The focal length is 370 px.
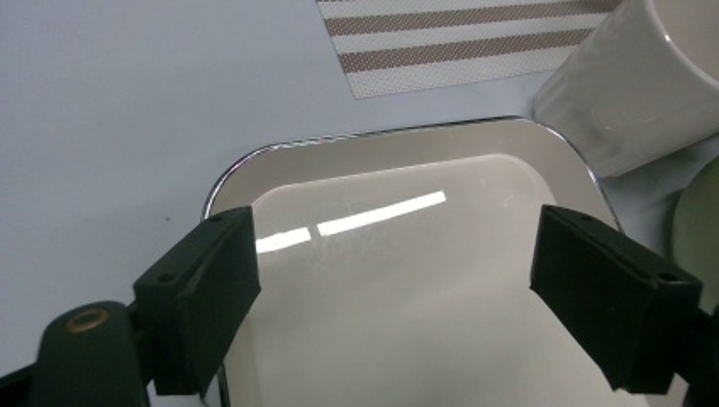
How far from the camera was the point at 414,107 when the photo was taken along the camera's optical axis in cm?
17.5

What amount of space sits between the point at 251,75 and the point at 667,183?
0.218m

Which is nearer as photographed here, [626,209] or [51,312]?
[51,312]

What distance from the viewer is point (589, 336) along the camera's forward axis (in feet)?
0.251

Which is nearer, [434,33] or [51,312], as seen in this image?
[51,312]

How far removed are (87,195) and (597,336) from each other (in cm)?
15.8

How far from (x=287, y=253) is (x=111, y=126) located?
84mm

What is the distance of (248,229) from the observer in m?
0.091

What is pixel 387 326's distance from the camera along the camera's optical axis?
0.442ft

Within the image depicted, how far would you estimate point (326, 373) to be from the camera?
125 mm

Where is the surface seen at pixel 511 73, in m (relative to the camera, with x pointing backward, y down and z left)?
(-0.197, -0.070, -0.081)

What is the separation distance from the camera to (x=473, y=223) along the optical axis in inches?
6.18

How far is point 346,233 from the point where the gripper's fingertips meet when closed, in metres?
0.034

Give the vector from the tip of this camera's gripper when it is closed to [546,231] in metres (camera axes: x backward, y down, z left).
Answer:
(0.022, -0.001, -0.037)

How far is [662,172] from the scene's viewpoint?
0.196m

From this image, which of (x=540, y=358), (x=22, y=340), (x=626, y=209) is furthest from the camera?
(x=626, y=209)

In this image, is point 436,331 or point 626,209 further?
point 626,209

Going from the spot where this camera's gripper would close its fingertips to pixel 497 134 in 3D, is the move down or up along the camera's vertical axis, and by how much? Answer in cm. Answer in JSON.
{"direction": "up", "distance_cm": 3.7}

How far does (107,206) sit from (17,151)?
3.7cm

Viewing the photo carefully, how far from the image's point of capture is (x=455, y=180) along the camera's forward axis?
16.1 centimetres

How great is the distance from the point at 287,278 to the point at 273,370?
30mm

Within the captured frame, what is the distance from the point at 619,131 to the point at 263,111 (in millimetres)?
148

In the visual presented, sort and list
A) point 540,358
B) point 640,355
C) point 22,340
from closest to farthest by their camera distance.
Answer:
point 640,355 < point 22,340 < point 540,358

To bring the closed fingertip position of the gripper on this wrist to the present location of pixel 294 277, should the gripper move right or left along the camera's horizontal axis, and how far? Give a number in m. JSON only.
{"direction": "left", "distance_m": 0.034}

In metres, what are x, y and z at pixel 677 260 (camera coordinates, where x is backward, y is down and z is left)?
(-0.164, 0.025, -0.143)

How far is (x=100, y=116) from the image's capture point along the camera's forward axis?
0.463 ft

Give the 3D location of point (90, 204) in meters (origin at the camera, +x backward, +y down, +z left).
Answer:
(-0.129, 0.000, 0.095)
